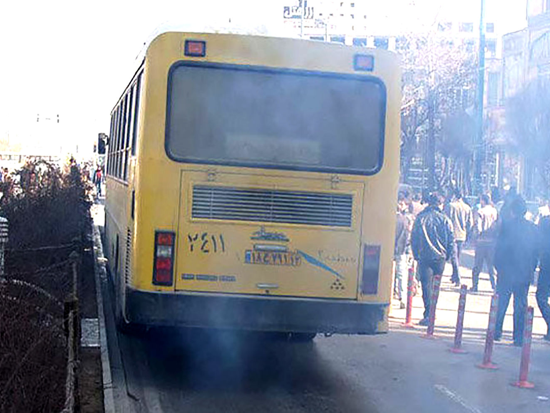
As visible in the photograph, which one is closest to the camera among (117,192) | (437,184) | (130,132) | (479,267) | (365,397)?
(365,397)

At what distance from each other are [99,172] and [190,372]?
36.8 m

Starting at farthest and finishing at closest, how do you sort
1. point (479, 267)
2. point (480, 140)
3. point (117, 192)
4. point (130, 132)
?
1. point (480, 140)
2. point (479, 267)
3. point (117, 192)
4. point (130, 132)

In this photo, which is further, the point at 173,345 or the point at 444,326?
the point at 444,326

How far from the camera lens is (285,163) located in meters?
7.65

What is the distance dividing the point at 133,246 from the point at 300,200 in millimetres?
1531

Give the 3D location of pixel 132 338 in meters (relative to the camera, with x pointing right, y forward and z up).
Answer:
(-1.61, 9.82, -1.49)

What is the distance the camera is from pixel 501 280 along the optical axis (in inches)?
416

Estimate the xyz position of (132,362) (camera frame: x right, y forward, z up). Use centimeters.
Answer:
(-144, 875, -157)

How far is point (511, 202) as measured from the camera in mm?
10842

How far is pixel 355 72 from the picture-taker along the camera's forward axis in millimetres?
7766

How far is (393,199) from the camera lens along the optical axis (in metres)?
7.87

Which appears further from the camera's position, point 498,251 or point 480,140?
point 480,140

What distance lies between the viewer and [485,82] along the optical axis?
157 ft

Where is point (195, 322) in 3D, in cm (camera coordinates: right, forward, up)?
(-68, 743, -99)

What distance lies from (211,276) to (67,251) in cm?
586

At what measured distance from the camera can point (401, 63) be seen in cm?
803

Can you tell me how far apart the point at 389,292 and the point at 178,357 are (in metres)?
2.47

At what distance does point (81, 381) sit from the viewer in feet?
24.3

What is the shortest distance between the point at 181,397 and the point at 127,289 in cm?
105

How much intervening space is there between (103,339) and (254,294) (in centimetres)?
226

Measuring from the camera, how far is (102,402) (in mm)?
6801

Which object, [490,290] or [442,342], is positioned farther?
[490,290]
